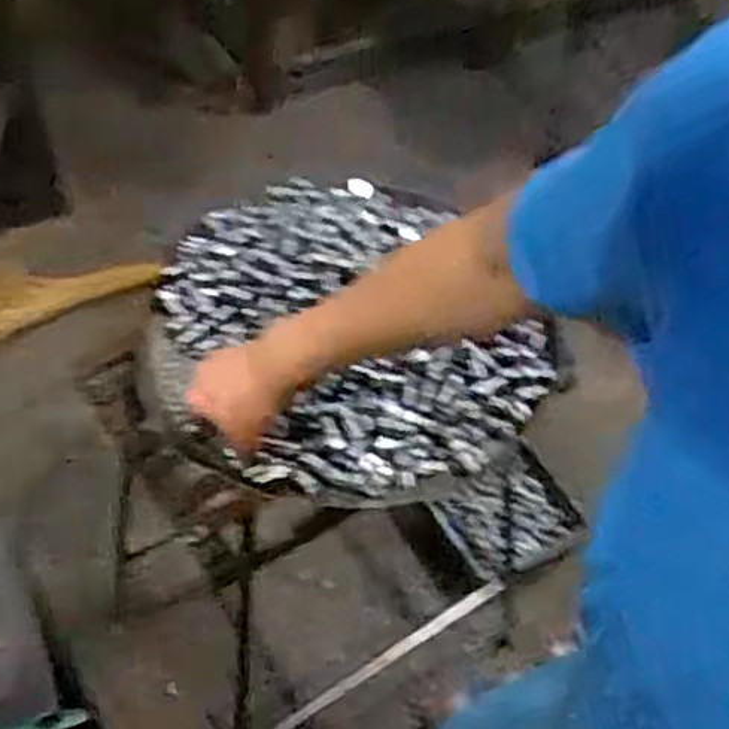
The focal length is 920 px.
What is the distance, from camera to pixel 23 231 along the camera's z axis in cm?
214.8

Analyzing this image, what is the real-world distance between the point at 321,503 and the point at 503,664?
29.99 inches

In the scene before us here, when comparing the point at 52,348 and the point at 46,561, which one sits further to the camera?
the point at 52,348

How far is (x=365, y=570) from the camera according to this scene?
57.21 inches

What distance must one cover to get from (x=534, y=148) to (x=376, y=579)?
1.671m

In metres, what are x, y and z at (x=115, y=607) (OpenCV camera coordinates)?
(-0.381, 0.371, 1.394)

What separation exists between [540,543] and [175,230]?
1.279 metres

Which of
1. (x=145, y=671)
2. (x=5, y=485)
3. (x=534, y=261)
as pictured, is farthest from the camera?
(x=5, y=485)

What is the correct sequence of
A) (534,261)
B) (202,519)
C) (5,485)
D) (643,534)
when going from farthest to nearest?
(5,485)
(202,519)
(534,261)
(643,534)

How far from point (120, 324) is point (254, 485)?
116.0cm

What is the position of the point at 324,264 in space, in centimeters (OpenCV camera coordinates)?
(-3.5, -8.7, 80.3)

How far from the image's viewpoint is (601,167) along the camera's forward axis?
0.396 meters

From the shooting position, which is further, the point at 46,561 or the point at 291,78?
the point at 291,78

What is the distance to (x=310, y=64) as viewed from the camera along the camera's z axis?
237.0 cm

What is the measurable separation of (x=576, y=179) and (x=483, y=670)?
110.4 centimetres

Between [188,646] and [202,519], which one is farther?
[188,646]

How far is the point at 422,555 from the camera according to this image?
1395mm

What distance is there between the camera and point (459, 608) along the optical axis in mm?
1212

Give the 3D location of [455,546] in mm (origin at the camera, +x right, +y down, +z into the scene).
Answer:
(138, 277, 1407)

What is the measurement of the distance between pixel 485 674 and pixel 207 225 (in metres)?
0.821

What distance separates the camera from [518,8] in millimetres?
2500

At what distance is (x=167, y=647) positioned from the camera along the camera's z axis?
1375mm

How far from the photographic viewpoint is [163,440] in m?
0.813
